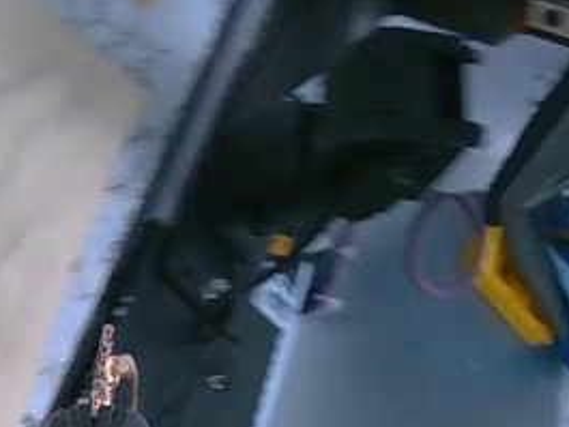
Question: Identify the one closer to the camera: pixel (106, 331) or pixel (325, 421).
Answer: Pixel (106, 331)

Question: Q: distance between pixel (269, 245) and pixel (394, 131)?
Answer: 13 cm

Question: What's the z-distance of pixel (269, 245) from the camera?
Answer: 58 cm

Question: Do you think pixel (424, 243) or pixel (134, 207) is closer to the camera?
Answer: Pixel (134, 207)

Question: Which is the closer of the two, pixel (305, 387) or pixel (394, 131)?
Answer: Pixel (394, 131)

